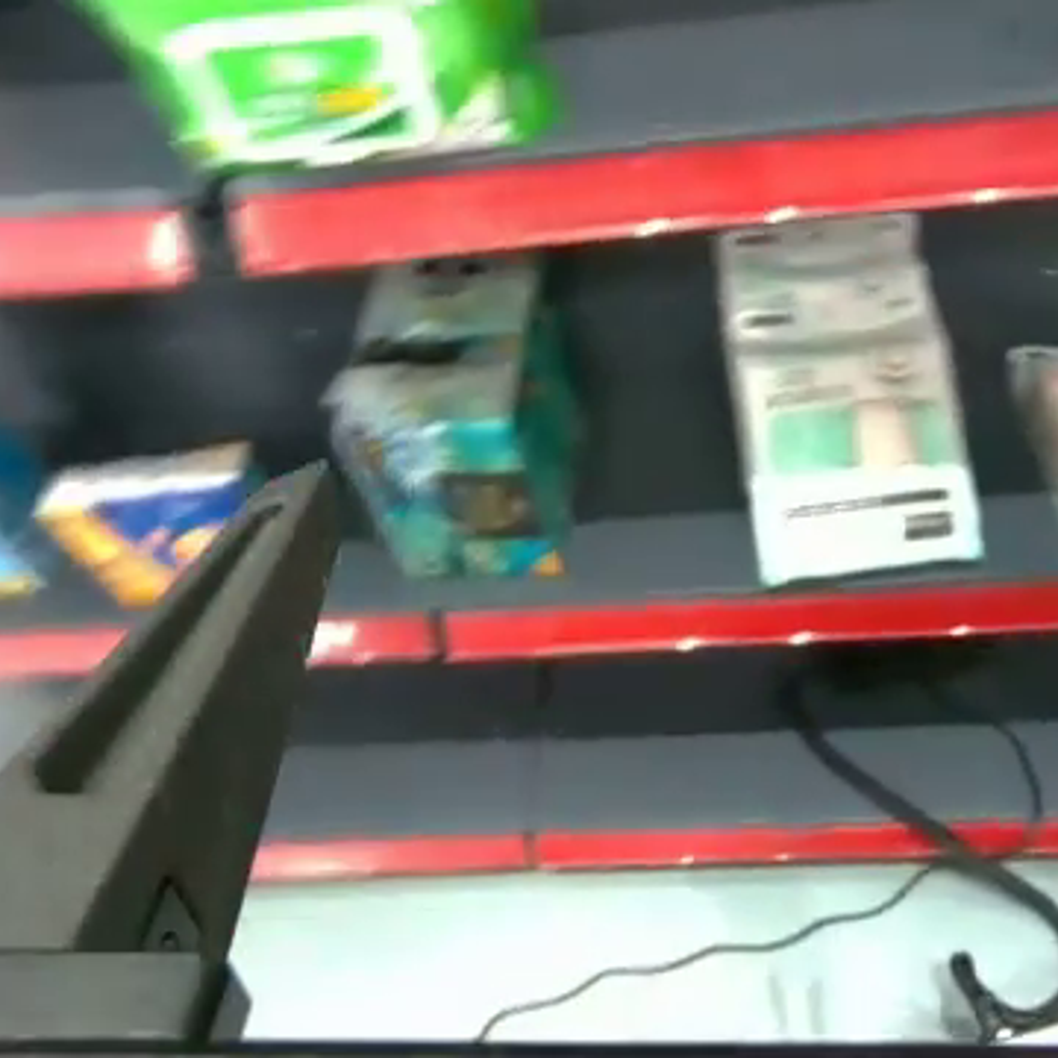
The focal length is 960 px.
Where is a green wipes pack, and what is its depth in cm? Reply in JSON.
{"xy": [298, 83], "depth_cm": 45.7}
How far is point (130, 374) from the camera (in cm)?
96.3
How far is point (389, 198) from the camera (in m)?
0.496
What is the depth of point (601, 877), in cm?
115.0
